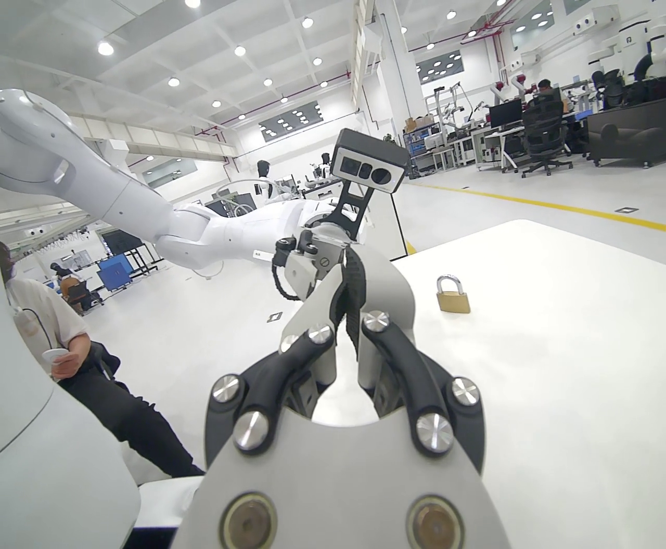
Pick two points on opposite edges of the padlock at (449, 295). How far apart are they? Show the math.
True span ≈ 4.1 cm
Opposite edges: (437, 298), (464, 292)
Span in the image = √((464 - 437)² + (298 - 292)²) = 28 px
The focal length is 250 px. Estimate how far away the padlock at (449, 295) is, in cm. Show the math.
Distance = focal length · true span / span in the image = 250 · 4.1 / 28 = 36.6 cm
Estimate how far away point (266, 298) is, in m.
3.069
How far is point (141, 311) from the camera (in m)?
4.260
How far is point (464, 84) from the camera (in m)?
6.351
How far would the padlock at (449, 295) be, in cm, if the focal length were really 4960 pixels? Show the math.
Distance = focal length · true span / span in the image = 4960 · 4.1 / 28 = 726.3 cm
